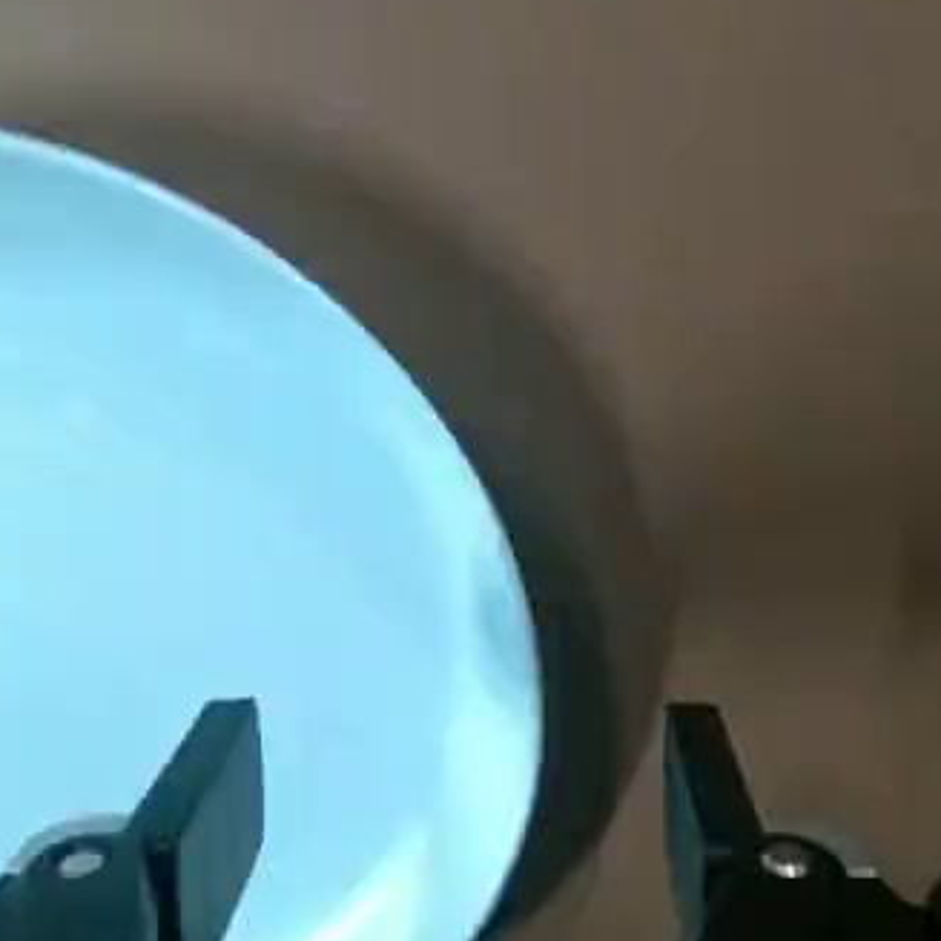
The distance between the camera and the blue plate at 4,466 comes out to 17.7 centimetres.
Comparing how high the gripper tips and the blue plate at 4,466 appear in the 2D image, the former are lower.
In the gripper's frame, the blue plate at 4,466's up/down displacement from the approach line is 3.4 centimetres up.
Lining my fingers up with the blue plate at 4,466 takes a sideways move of 7.5 centimetres to the left.
